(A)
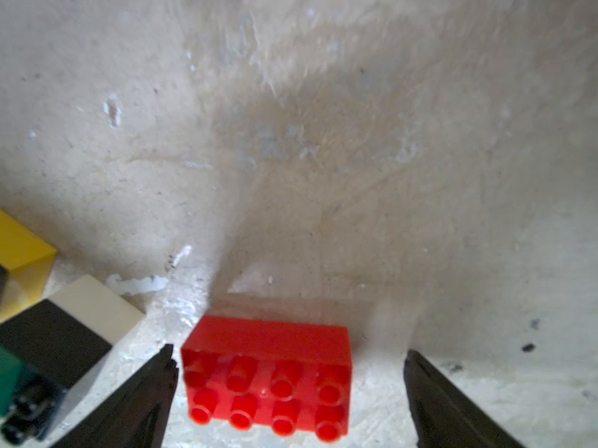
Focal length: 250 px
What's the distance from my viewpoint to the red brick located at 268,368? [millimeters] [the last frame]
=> 92 mm
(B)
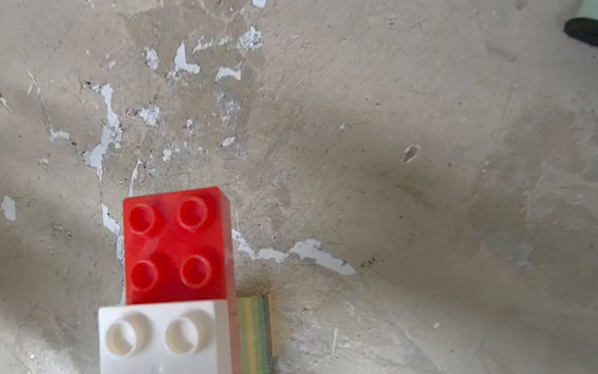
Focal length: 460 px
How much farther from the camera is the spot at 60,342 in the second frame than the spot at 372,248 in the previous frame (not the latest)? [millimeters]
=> 167 mm
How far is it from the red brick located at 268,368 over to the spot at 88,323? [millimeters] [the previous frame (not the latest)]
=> 75 mm
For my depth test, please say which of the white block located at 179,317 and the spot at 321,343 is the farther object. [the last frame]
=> The spot at 321,343
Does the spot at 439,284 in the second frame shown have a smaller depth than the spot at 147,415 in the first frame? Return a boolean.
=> False
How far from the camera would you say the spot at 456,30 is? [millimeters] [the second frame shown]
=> 282 mm
